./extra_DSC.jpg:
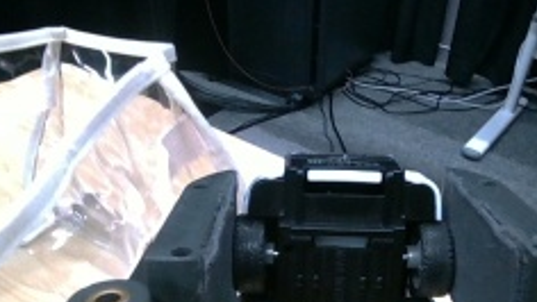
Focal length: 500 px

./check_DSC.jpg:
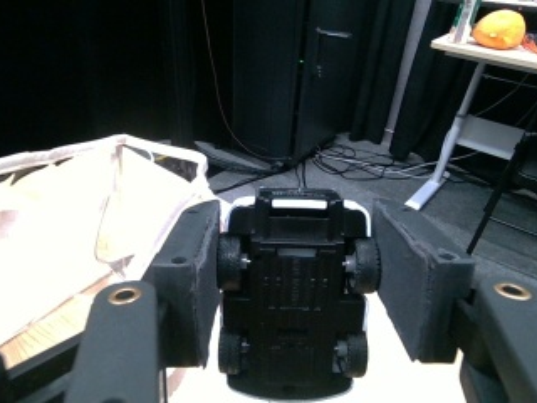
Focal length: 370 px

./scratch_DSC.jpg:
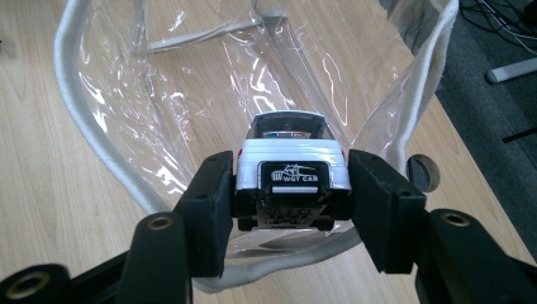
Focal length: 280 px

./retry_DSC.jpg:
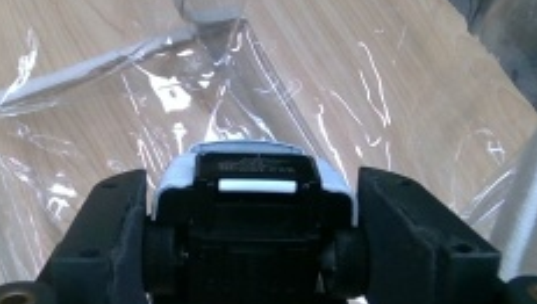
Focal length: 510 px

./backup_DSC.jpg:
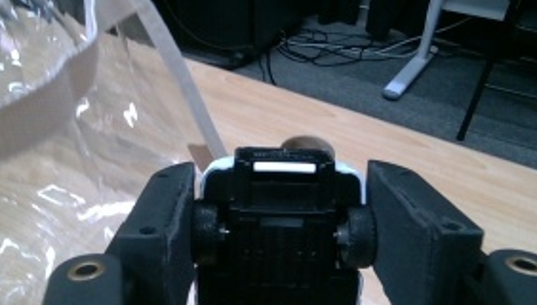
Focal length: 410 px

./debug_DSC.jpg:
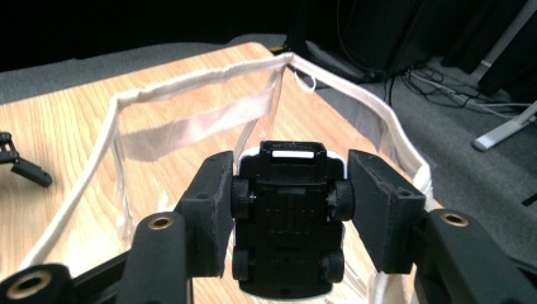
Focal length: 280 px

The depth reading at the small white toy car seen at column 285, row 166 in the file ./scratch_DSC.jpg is 9.3 cm.
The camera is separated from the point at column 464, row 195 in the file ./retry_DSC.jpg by 33.3 cm.
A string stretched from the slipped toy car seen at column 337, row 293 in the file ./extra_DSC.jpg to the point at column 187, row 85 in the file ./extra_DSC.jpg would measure 180.5 cm.
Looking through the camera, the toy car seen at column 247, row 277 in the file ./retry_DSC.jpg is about 9.4 cm away.
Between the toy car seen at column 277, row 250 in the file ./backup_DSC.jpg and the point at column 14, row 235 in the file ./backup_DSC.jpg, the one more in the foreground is the toy car seen at column 277, row 250 in the file ./backup_DSC.jpg.
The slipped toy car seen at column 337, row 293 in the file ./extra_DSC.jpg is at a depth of 9.3 cm.
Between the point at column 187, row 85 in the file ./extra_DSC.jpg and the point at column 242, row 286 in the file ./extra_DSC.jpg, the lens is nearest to the point at column 242, row 286 in the file ./extra_DSC.jpg.
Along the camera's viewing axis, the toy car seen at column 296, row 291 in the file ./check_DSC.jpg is 9.4 cm out.
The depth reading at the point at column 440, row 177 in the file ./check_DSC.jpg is 180.5 cm.
